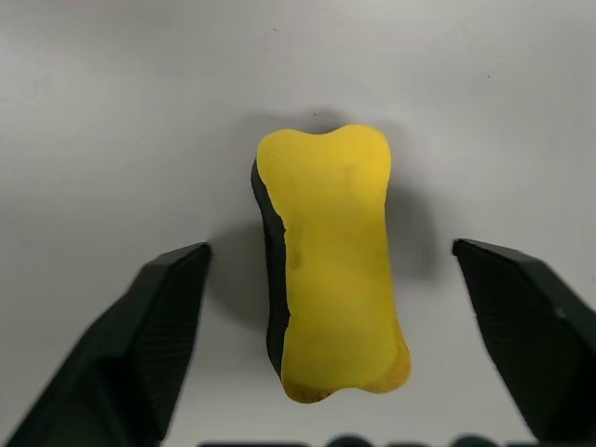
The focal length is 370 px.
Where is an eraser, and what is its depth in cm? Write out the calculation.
Pixel: (334, 270)
Edge pixels: (317, 134), (342, 388)
Size in the image = √((342 − 317)² + (388 − 134)²) = 255 px
Actual size ≈ 6.3 cm
Depth = focal length × actual size ÷ size in the image = 370 × 6.3 ÷ 255 = 9.1 cm
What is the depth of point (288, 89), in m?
0.106
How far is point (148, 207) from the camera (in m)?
0.102
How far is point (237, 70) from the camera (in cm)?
10.4
